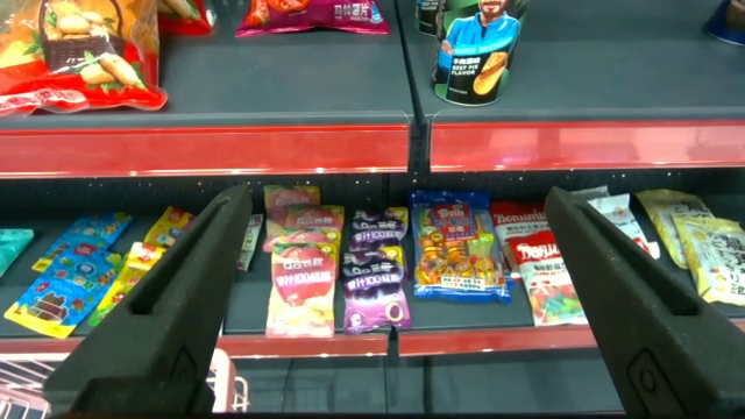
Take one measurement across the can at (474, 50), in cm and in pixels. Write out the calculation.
Physical size ≈ 5.7 cm
Endpoints: (439, 47), (511, 54)
Apparent size = √((511 − 439)² + (54 − 47)²) = 72 px
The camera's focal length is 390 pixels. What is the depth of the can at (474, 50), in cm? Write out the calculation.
Distance = focal length × physical size ÷ apparent size = 390 × 5.7 ÷ 72 = 30.9 cm
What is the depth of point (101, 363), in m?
0.065
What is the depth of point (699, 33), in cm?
44.4
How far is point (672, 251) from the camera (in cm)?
73.6
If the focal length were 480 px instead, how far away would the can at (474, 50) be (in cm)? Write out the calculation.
Distance = focal length × physical size ÷ apparent size = 480 × 5.7 ÷ 72 = 38.0 cm
